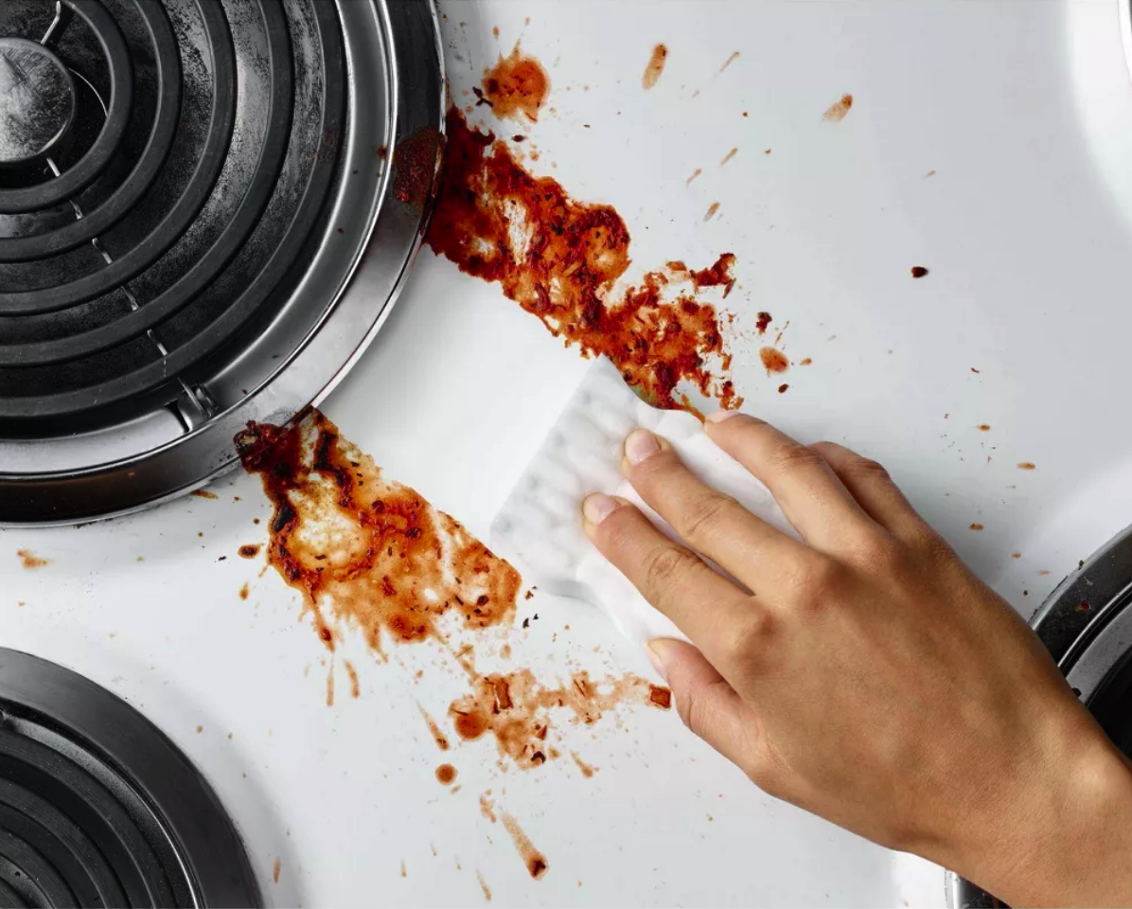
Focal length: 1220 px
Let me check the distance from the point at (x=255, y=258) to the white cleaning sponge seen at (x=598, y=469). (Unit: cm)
About 11.7 cm
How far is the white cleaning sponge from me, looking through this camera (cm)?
About 35.7 cm
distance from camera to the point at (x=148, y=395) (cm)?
About 35.4 cm
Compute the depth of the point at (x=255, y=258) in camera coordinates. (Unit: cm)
About 35.3 cm
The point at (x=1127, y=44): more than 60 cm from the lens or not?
No
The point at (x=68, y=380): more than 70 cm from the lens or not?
No
